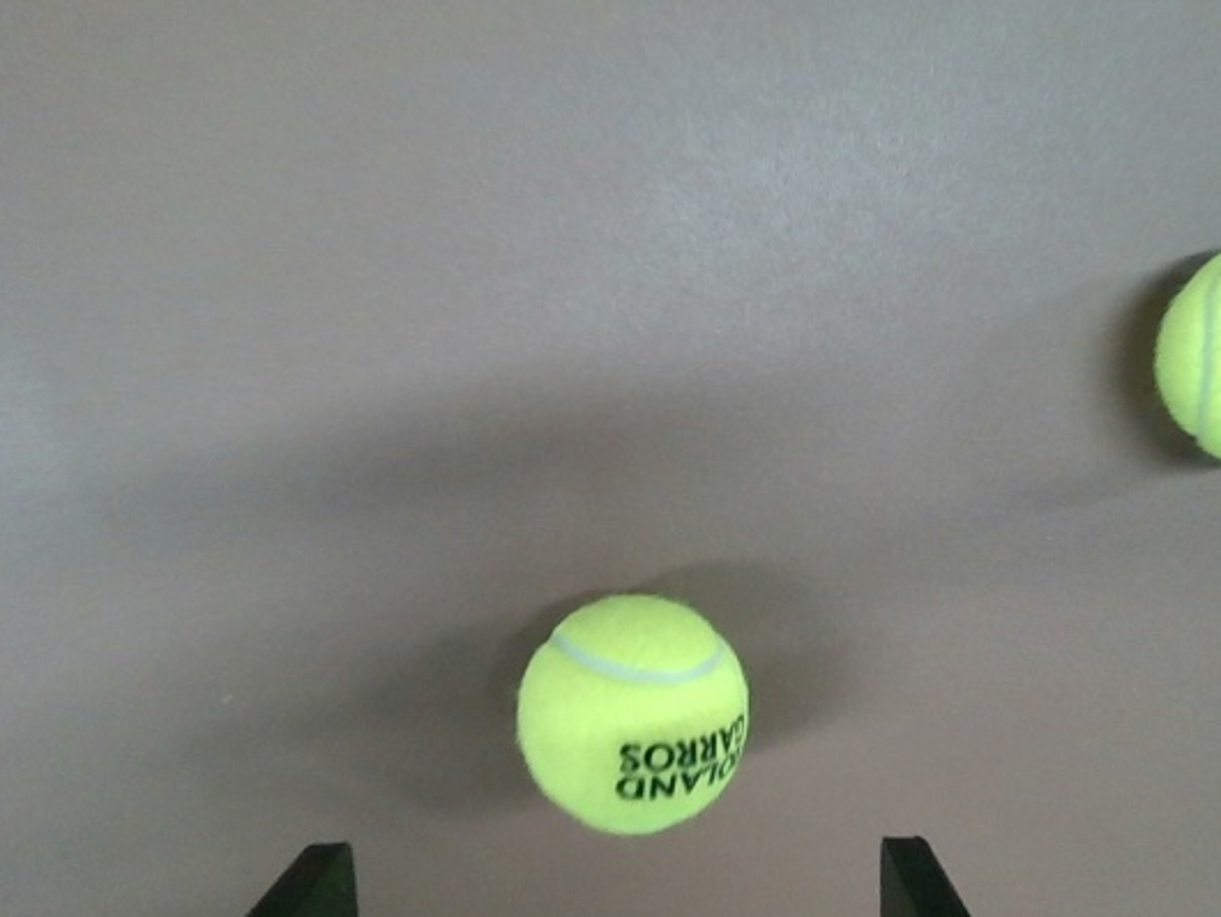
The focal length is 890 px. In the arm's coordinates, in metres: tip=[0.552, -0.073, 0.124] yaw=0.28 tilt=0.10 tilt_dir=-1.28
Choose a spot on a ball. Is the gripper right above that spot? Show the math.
Ball: at (632, 713)
Where the gripper would land: (634, 697)
Offset right in the picture ~ -0.001 m
Offset up in the picture ~ -0.004 m
Picture right, in the arm's axes = (cos(yaw), sin(yaw)) = (cos(0.28), sin(0.28)) = (0.961, 0.276)
Picture up, in the arm's axes = (-sin(yaw), cos(yaw)) = (-0.276, 0.961)
Move = offset right * picture right + offset up * picture up = -0.001 * (0.961, 0.276) + (-0.004) * (-0.276, 0.961) = (0.000, -0.004) m
New position = tip + move = (0.552, -0.073) + (0.000, -0.004) = (0.552, -0.077) m
Distance to move = sqrt(0.000**2 + (-0.004)**2) = 0.004 m
Lined up (within 0.02 m)? 0.004 < 0.02, so yes
